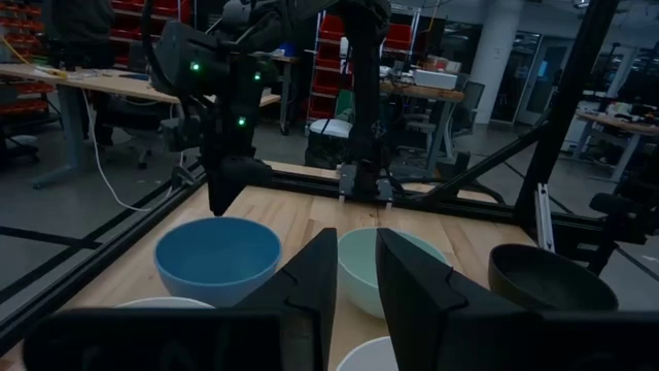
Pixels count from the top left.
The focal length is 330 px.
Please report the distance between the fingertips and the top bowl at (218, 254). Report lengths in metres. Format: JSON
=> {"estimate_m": 0.410}
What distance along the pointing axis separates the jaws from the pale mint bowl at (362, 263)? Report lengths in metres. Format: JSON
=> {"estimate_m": 0.330}
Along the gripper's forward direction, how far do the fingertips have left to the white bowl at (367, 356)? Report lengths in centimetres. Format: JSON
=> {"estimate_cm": 13.3}
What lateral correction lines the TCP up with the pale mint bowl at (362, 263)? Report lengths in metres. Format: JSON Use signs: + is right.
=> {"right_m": 0.035}
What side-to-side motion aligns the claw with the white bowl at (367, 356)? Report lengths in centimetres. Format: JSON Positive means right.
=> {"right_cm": 2.1}
